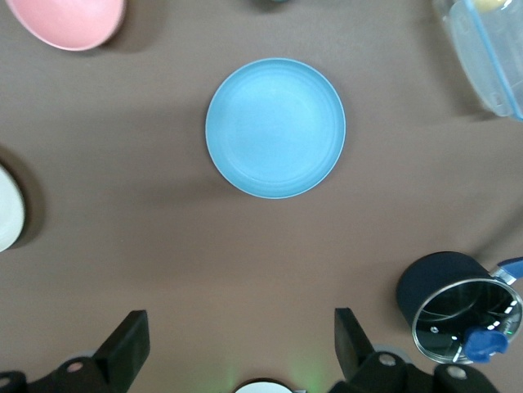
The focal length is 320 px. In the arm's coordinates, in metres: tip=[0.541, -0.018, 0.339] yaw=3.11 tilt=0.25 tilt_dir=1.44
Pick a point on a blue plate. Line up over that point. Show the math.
Blue plate: at (275, 126)
Where the gripper would land: (260, 155)
Gap right in the image ≈ 0.024 m
Gap up in the image ≈ 0.044 m
Image right, in the arm's axes = (cos(yaw), sin(yaw)) = (cos(3.11), sin(3.11)) = (-1.000, 0.032)
Image up, in the arm's axes = (-sin(yaw), cos(yaw)) = (-0.032, -1.000)
Move = gap right · image right + gap up · image up = 0.024 · (-1.000, 0.032) + 0.044 · (-0.032, -1.000) = (-0.025, -0.043) m
Goal = tip + move = (0.541, -0.018) + (-0.025, -0.043) = (0.516, -0.061) m
Distance to move = √((-0.025)² + (-0.043)²) = 0.050 m
Lined up to begin with (within 0.02 m)? 0.050 ≥ 0.02, so no
